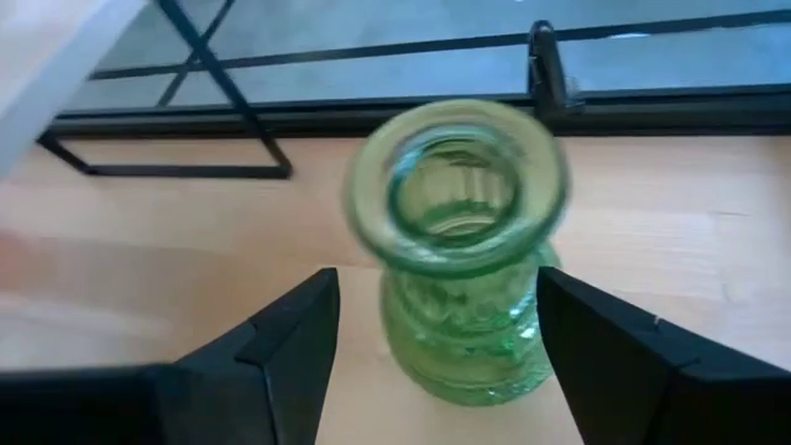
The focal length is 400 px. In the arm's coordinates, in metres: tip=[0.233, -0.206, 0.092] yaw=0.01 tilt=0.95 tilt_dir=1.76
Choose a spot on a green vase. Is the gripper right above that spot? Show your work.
Green vase: pixel (457, 252)
Going straight down, the gripper lands at: (432, 287)
Error right in the image ≈ 0.010 m
Error up in the image ≈ -0.004 m
Image right, in the arm's axes = (cos(yaw), sin(yaw)) = (cos(0.01), sin(0.01)) = (1.000, 0.010)
Image up, in the arm's axes = (-sin(yaw), cos(yaw)) = (-0.010, 1.000)
Move = error right × image right + error up × image up = 0.010 × (1.000, 0.010) + (-0.004) × (-0.010, 1.000) = (0.010, -0.004) m
New position = tip + move = (0.233, -0.206) + (0.010, -0.004) = (0.243, -0.210) m
Length of the move = √(0.010² + (-0.004)²) = 0.011 m
Lined up (within 0.02 m)? 0.011 < 0.02, so yes
